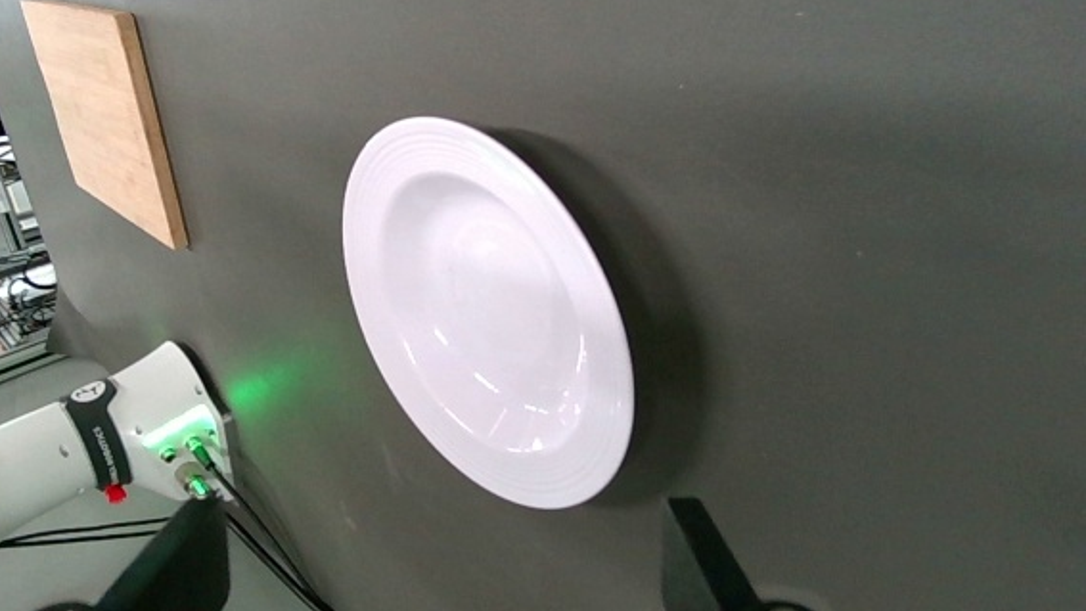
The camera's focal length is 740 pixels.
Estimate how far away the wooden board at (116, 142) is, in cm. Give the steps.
Real size ≈ 24.1 cm
Opposite edges: (75, 5), (143, 228)
Apparent size = √((143 - 75)² + (228 - 5)²) = 233 px
Depth = focal length × real size / apparent size = 740 × 24.1 / 233 = 76.5 cm
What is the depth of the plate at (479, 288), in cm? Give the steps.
Real size ≈ 21.2 cm
Opposite edges: (393, 124), (581, 501)
Apparent size = √((581 - 393)² + (501 - 124)²) = 421 px
Depth = focal length × real size / apparent size = 740 × 21.2 / 421 = 37.3 cm
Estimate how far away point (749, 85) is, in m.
0.27
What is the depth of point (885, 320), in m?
0.26
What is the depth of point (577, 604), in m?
0.46
